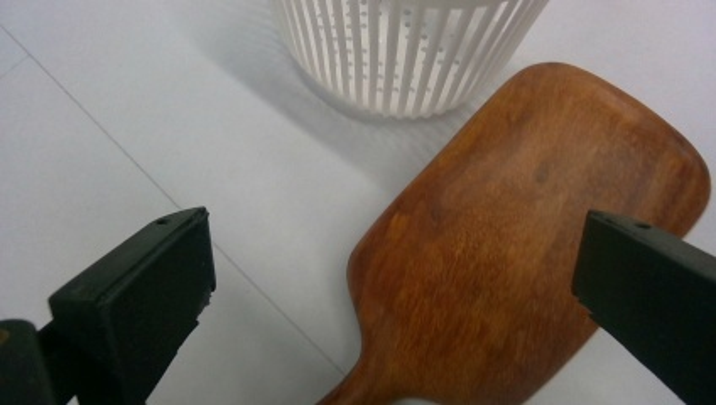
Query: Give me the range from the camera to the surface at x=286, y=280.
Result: 17 centimeters
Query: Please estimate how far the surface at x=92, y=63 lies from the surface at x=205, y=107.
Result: 8 centimeters
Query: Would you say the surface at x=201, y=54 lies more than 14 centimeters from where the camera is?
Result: yes
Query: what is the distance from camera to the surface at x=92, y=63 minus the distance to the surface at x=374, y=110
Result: 3 centimeters
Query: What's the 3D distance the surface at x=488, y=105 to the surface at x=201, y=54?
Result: 16 centimeters
